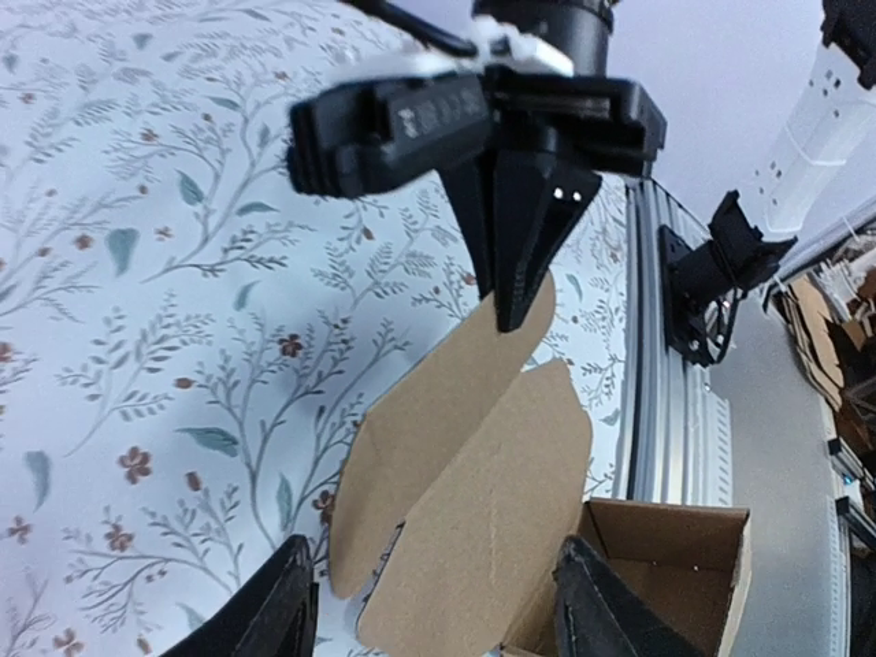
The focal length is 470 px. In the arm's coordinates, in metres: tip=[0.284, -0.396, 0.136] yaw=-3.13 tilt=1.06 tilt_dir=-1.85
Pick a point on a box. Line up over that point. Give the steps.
Box: at (470, 459)
Going straight down, the gripper lands at: (305, 566)
Gap right in the picture ≈ 0.057 m
Gap up in the picture ≈ 0.049 m
Picture right, in the arm's axes = (cos(yaw), sin(yaw)) = (cos(-3.13), sin(-3.13)) = (-1.000, -0.012)
Picture up, in the arm's axes = (-sin(yaw), cos(yaw)) = (0.012, -1.000)
Move = gap right * picture right + gap up * picture up = 0.057 * (-1.000, -0.012) + 0.049 * (0.012, -1.000) = (-0.056, -0.050) m
Target = tip + move = (0.284, -0.396) + (-0.056, -0.050) = (0.228, -0.446) m
Length of the move = sqrt((-0.056)^2 + (-0.050)^2) = 0.075 m
Lined up already (within 0.02 m)? 0.075 >= 0.02, so no
